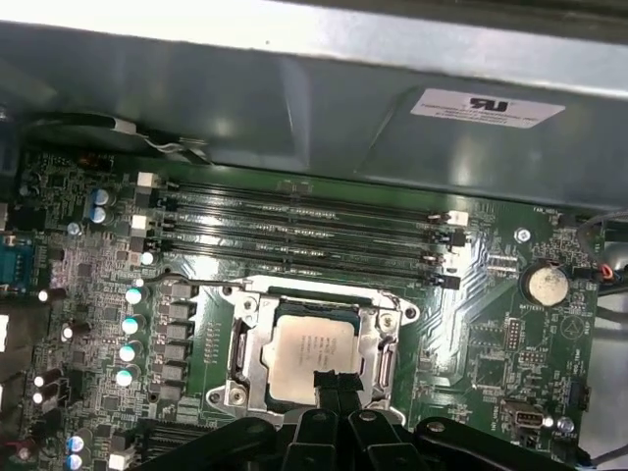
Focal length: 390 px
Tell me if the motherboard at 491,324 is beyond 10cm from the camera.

yep

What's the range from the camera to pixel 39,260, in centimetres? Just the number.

20.1

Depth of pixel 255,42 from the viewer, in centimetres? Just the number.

5.0

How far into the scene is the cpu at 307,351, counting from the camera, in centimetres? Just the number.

19.3

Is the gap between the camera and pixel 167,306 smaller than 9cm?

nope

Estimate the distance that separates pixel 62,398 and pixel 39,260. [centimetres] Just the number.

7.2

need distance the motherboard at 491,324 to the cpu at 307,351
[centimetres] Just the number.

9.7

